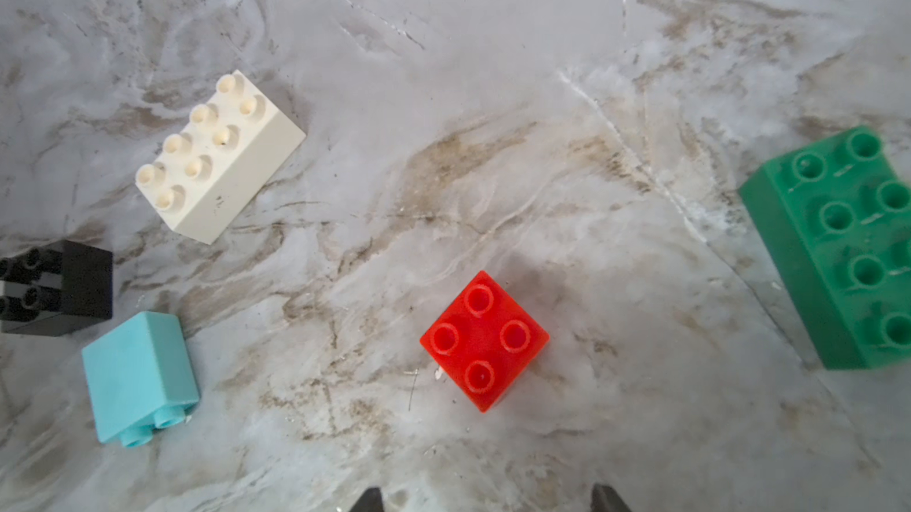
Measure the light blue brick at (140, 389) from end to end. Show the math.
Physical size ~ 4.2 cm
Edges: (123, 323), (152, 431)
Size in pixels = sqrt((152 - 123)**2 + (431 - 323)**2) = 112 px
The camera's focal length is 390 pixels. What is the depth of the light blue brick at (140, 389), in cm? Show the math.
Distance from the camera = focal length * physical size / size in pixels = 390 * 4.2 / 112 = 14.6 cm
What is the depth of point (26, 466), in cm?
17.2
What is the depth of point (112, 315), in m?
0.179
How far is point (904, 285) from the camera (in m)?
0.109
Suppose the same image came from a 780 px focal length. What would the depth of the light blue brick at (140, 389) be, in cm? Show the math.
Distance from the camera = focal length * physical size / size in pixels = 780 * 4.2 / 112 = 29.2 cm
